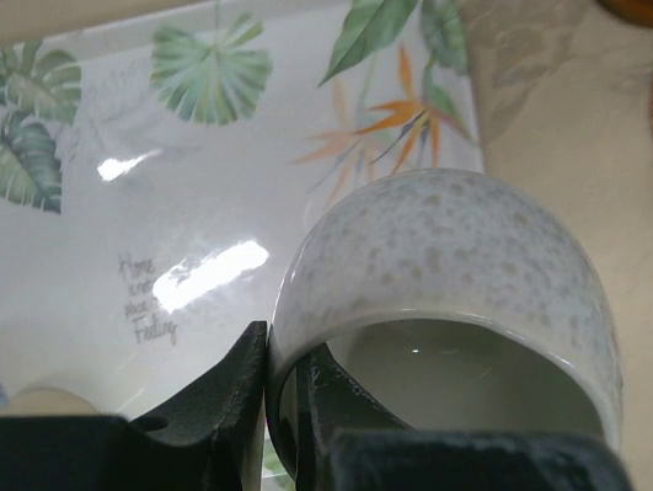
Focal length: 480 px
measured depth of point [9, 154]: 28.4 centimeters
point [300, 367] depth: 10.5 centimeters
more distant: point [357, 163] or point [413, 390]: point [357, 163]
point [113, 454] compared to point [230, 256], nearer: point [113, 454]
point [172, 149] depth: 28.3 centimeters
